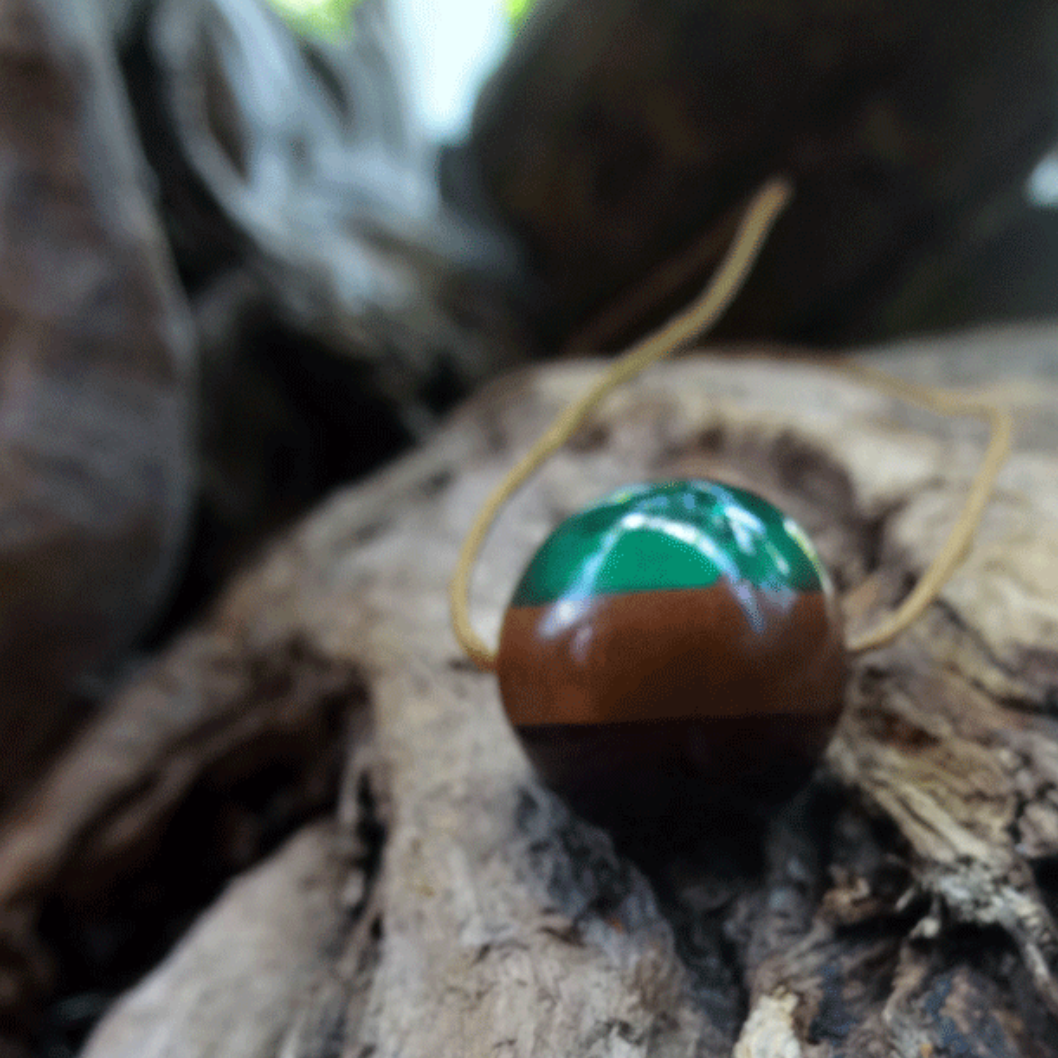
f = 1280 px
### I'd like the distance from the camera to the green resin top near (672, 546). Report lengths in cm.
Around 7.9 centimetres.

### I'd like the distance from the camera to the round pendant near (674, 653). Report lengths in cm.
Around 7.6 centimetres.

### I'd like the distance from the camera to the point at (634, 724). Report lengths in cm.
Around 7.7 centimetres.

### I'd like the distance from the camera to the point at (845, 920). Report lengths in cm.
Around 8.3 centimetres.

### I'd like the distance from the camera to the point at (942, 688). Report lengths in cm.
Around 9.6 centimetres.

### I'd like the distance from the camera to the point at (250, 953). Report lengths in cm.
Around 10.1 centimetres.

